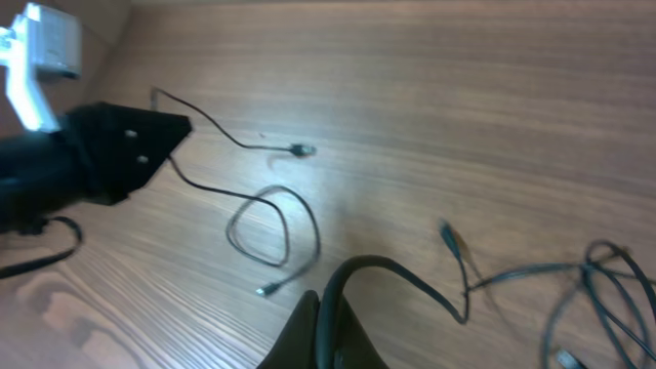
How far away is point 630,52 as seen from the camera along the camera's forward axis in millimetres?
359

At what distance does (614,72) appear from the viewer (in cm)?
35.9

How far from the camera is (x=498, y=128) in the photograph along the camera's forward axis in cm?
38.5

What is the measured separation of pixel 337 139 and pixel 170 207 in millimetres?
291

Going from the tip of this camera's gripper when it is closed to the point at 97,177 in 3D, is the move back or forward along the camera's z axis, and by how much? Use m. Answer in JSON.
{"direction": "forward", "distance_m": 0.127}

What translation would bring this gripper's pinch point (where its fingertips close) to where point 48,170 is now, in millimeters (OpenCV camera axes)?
(-174, -43, 113)

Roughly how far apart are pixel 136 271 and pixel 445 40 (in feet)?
1.861

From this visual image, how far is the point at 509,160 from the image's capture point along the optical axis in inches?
14.55

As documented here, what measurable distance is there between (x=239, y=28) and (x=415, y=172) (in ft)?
1.424

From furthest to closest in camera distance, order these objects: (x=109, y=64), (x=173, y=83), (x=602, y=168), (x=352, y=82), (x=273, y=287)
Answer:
(x=109, y=64) → (x=173, y=83) → (x=352, y=82) → (x=273, y=287) → (x=602, y=168)

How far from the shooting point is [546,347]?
1.006 ft

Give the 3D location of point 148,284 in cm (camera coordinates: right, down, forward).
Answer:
(-26.7, 15.2, 49.9)

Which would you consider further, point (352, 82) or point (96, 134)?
point (352, 82)

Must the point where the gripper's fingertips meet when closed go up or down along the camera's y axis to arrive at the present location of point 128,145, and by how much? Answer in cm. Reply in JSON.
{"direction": "up", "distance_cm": 6.3}

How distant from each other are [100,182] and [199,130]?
0.356 m

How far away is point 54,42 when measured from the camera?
21.4 cm

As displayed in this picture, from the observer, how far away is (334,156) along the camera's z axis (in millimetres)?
452

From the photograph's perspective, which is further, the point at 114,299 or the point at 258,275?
the point at 114,299

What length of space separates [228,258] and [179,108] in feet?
1.002

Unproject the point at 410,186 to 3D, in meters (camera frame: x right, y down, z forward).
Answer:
(0.103, 0.003, 0.401)

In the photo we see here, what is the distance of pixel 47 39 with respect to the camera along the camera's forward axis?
21.2 cm

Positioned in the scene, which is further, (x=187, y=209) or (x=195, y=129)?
(x=195, y=129)

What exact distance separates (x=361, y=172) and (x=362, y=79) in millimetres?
142

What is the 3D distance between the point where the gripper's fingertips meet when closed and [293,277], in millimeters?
337

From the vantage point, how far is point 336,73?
495 mm

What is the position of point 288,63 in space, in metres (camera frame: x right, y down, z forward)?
(-0.058, -0.195, 0.537)

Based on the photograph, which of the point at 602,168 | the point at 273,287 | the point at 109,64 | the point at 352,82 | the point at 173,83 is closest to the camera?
the point at 602,168
